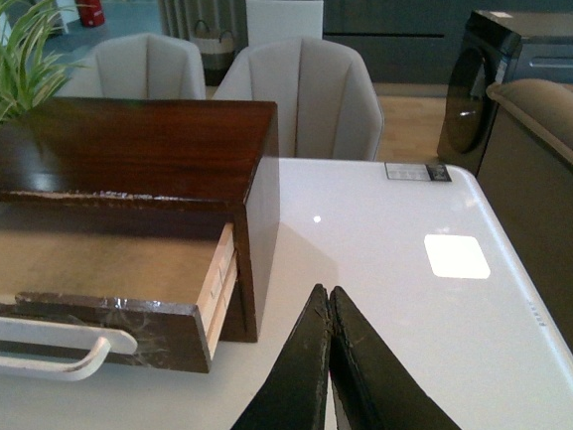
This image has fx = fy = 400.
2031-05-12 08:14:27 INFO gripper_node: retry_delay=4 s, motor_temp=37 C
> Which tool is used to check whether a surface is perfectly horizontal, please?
A spirit level
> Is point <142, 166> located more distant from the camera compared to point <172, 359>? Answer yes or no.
Yes.
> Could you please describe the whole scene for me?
A glossy dark brown wooden unit with an open, empty drawer sits on a white tabletop, and dark gripper fingers reach in from the bottom edge. Pale padded chairs stand behind the table, with a leafy green plant at the upper left. A dark appliance and a brown upholstered-looking surface are on the right.
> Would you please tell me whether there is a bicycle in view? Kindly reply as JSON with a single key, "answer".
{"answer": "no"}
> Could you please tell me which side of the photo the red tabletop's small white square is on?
The right side, but the tabletop is white.
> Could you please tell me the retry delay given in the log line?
4 s
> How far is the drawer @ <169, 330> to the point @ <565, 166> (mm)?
1325 mm.
